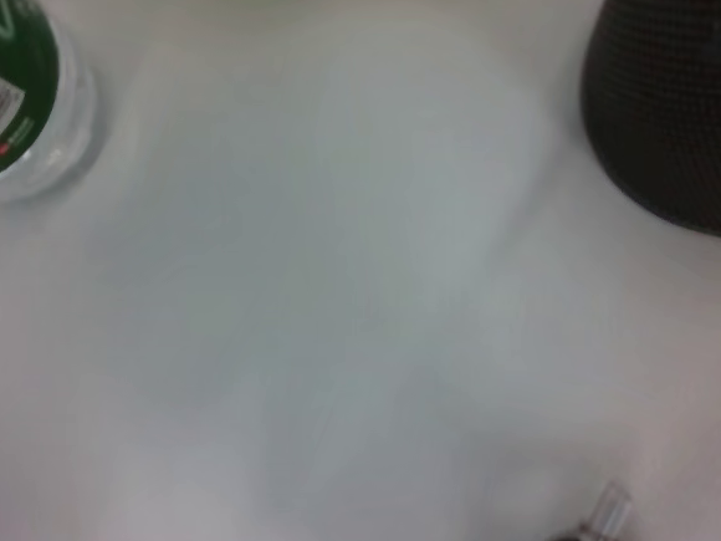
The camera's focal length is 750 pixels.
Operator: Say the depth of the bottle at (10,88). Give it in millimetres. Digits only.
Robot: 174
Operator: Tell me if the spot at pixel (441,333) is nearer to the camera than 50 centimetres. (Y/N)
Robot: Y
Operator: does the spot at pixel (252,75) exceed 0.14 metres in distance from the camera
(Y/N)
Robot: Y
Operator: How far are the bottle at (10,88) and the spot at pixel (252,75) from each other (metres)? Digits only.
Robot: 0.067
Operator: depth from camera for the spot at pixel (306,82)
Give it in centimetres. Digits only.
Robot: 21.4
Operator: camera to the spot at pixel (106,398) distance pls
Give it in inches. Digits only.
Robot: 8.3
